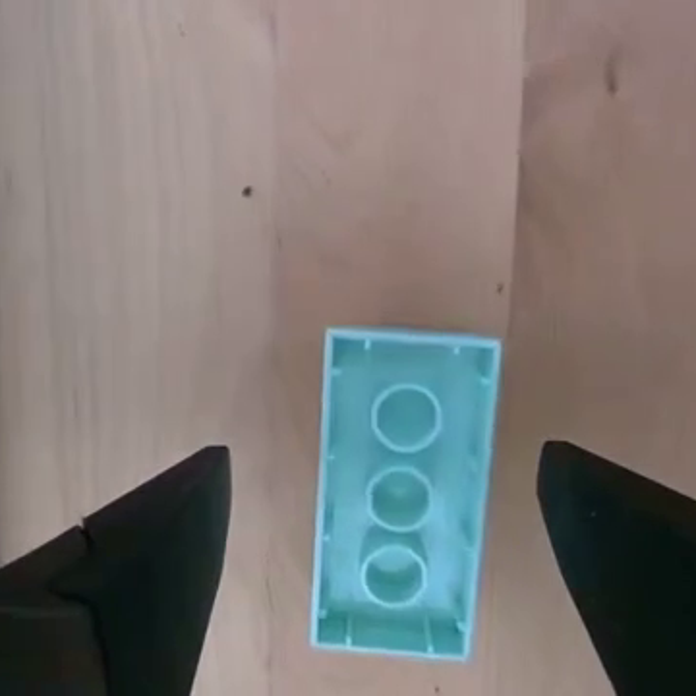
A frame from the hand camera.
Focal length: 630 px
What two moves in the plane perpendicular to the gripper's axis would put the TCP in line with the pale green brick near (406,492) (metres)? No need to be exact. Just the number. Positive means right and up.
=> 0.01, -0.01
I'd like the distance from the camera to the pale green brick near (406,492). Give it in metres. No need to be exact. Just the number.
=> 0.12
